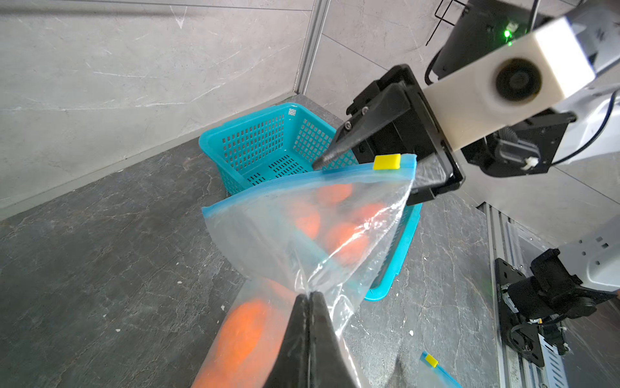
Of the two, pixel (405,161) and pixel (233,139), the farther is pixel (233,139).
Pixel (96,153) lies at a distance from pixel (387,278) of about 50.7 centimeters.
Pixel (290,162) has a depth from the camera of 53.1 centimeters.
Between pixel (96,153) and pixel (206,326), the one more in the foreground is pixel (206,326).
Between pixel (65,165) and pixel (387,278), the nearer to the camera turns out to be pixel (387,278).
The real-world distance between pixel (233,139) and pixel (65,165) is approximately 26.0 centimeters.
